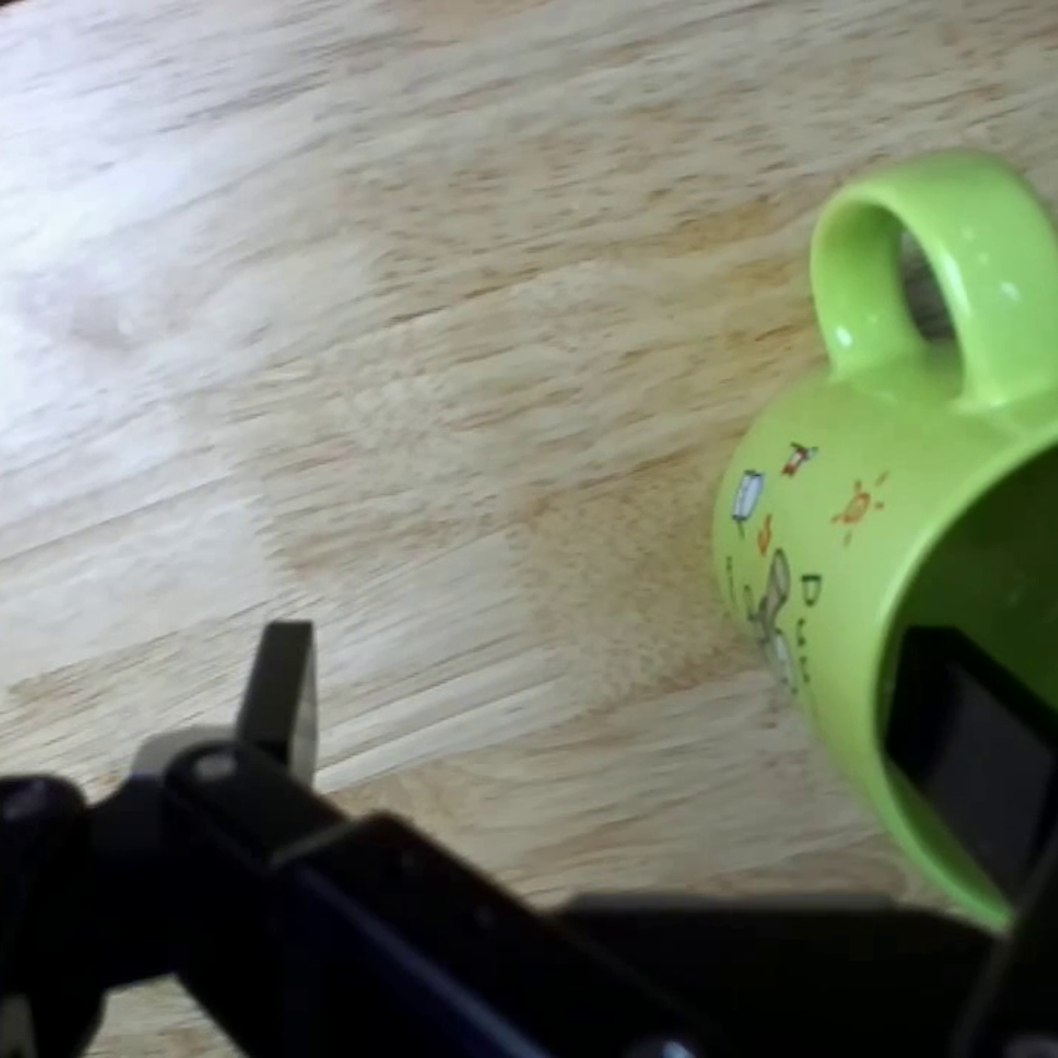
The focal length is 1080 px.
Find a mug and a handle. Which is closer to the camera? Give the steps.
Mug: at (1026, 497), depth ≈ 23.4 cm
Handle: at (954, 196), depth ≈ 16.4 cm
Comparison: 16.4 < 23.4
Answer: handle
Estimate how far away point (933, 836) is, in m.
0.163
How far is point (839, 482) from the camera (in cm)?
18.3
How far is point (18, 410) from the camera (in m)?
0.245
